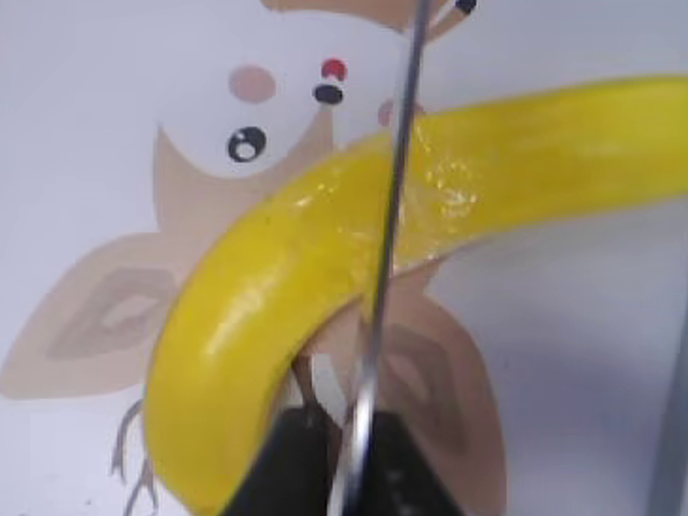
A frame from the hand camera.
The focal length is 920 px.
viewer distance to point [471, 235] (mm) = 231
range to point [46, 377] (mm) = 261
distance from camera to point [275, 171] (mm) = 263
point [186, 86] distance to camera (mm) = 266
nearer item, point [293, 448] vs point [293, 284] = point [293, 448]
